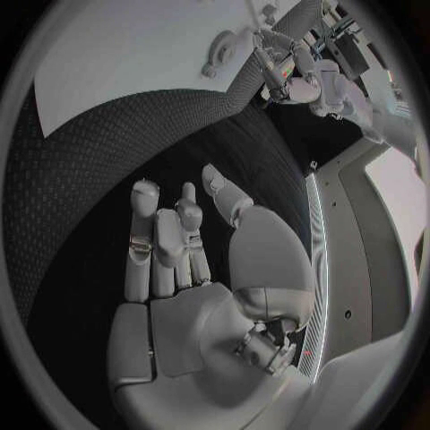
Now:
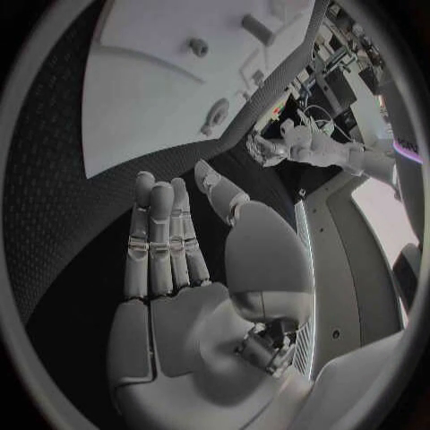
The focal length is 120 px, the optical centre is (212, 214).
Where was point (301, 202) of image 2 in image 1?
[312, 174]
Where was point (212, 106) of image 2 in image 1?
[216, 37]
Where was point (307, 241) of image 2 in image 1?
[319, 216]
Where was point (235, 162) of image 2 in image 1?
[242, 132]
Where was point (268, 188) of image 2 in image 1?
[278, 159]
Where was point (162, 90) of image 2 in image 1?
out of view
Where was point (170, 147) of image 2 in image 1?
[162, 88]
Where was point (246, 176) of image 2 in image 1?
[255, 146]
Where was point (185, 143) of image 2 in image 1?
[183, 87]
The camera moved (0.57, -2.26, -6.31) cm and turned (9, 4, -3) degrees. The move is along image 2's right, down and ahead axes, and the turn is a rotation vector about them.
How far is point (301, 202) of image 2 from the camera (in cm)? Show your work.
Match in image 1: (312, 174)
Lens distortion: too large to triangulate
Depth ≈ 225.6 cm
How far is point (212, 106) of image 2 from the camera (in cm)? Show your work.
Match in image 1: (216, 37)
Lens distortion: too large to triangulate
Depth ≈ 19.8 cm
